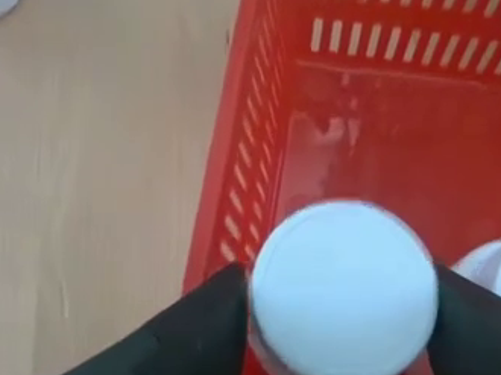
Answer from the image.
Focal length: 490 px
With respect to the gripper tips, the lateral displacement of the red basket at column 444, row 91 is 5.0 cm right.
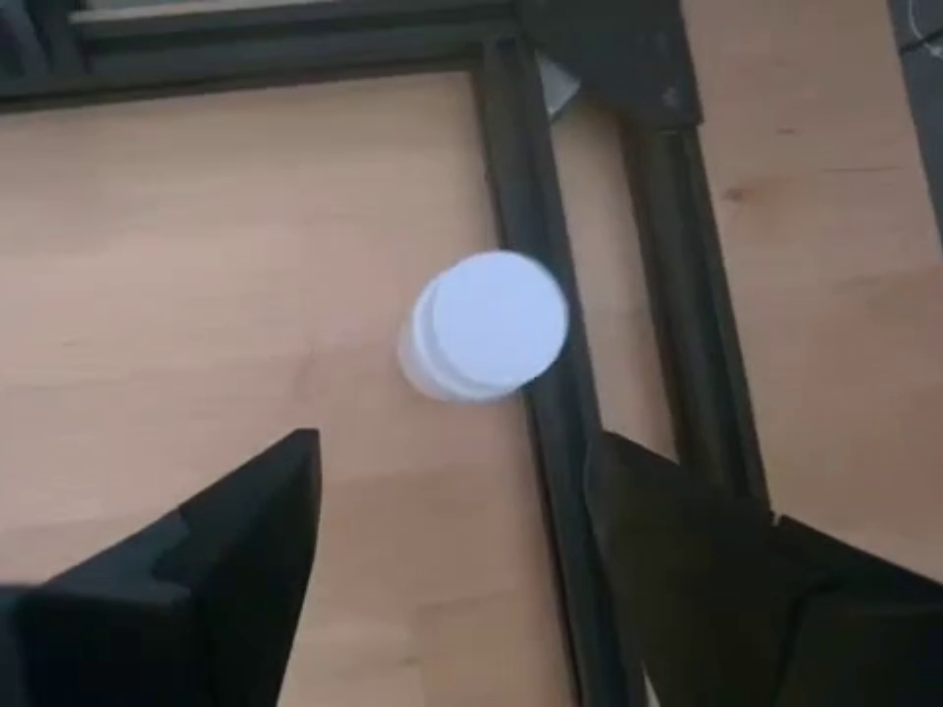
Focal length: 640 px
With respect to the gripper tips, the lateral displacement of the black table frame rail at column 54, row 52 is 12.4 cm left.
